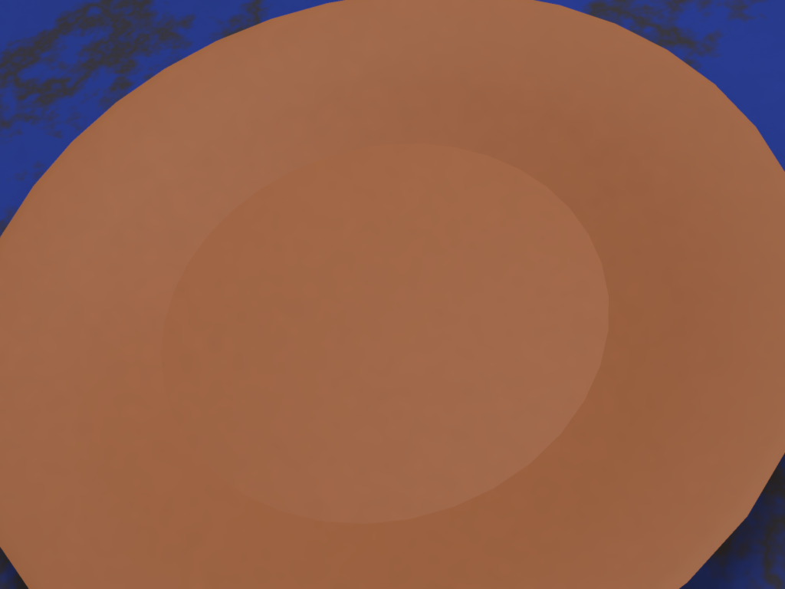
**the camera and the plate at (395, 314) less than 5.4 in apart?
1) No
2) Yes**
1

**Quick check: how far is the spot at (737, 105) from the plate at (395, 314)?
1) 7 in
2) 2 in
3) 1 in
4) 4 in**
4

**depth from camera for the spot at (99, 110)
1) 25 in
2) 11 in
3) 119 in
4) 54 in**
2

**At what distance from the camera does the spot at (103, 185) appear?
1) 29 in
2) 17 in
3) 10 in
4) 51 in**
3

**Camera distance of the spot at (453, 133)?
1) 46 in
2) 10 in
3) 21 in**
2

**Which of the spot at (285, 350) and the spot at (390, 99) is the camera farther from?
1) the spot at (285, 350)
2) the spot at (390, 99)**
2

